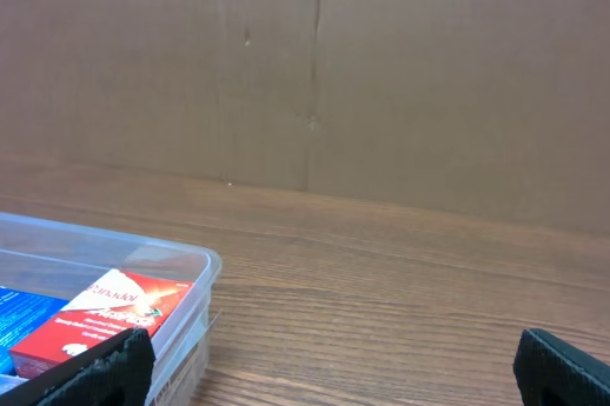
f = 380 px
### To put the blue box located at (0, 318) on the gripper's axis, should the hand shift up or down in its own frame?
down

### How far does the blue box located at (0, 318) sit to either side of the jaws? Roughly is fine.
25cm left

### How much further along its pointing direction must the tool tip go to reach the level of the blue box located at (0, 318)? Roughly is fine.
15cm

